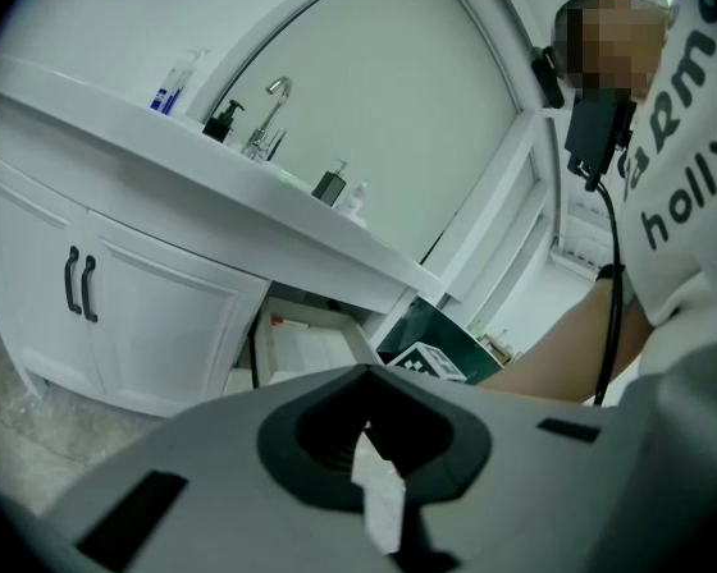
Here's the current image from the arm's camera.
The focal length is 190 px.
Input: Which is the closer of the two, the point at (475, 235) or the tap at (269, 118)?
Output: The tap at (269, 118) sits closer.
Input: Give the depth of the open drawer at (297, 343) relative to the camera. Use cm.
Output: Approximately 41.8 centimetres.
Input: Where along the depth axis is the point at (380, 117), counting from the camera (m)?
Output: Its depth is about 0.752 metres.
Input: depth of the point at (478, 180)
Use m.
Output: I'd say 1.242 metres.
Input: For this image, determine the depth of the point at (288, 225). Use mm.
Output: It's roughly 224 millimetres from the lens.
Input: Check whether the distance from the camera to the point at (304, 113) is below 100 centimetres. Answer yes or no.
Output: Yes.
